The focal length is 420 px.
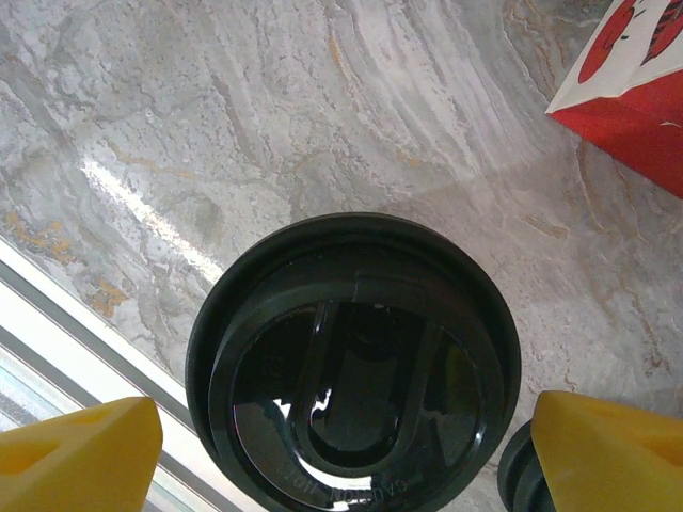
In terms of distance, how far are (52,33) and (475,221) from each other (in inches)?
8.67

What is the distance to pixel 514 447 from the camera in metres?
0.233

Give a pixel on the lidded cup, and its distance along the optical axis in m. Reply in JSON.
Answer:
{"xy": [352, 373], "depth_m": 0.094}

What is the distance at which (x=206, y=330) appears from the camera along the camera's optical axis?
10.4 centimetres

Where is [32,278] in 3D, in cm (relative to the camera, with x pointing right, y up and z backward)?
(-16.1, -1.2, -21.4)

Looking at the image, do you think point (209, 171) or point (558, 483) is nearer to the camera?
point (558, 483)

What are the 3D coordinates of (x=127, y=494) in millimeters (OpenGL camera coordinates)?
(-42, -47, -81)

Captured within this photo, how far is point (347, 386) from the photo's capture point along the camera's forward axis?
0.095 metres

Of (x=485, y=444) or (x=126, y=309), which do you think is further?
(x=126, y=309)

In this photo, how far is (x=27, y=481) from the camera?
0.195 ft

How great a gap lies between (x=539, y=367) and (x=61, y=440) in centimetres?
22.6

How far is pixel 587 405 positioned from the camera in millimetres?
81

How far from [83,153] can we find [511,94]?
211mm

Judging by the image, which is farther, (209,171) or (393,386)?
(209,171)

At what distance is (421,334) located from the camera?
9.2 cm

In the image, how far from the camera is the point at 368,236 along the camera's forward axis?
0.100 meters

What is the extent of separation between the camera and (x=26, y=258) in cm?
21.1

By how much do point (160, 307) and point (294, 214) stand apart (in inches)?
3.39
